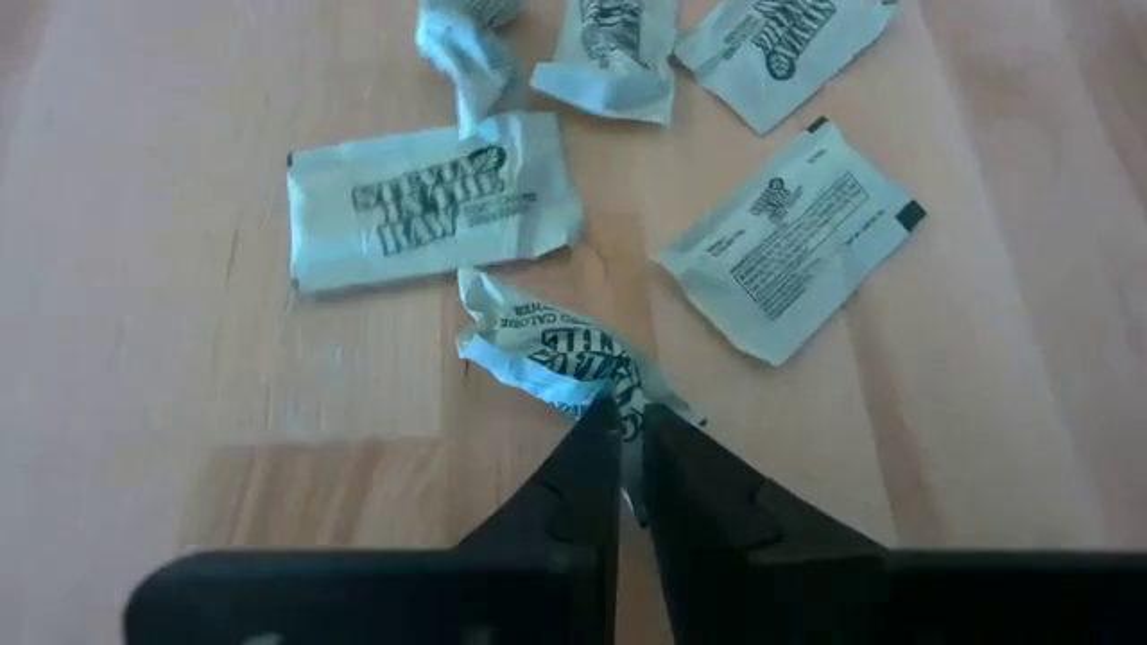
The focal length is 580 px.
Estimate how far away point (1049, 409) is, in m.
0.125
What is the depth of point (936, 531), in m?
0.113
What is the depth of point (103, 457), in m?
0.099
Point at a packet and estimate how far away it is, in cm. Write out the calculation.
Pixel: (775, 258)
Opposite edges: (740, 188), (849, 297)
Apparent size = √((849 - 740)² + (297 - 188)²) = 154 px
Real size ≈ 3.4 cm
Distance from the camera = focal length · real size / apparent size = 580 · 3.4 / 154 = 12.8 cm
